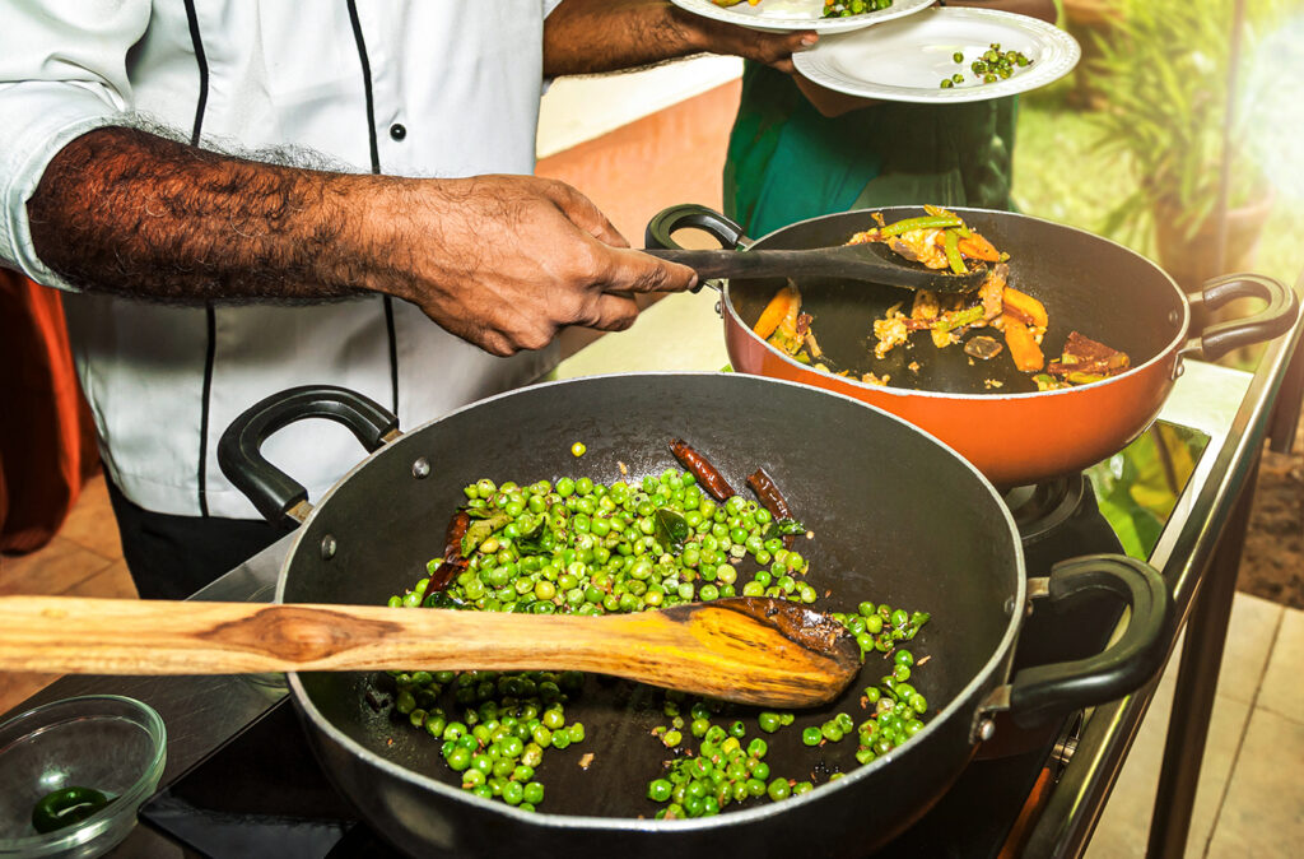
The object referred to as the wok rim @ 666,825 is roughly 33.0 cm long.
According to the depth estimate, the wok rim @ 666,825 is 60.5 cm from the camera.
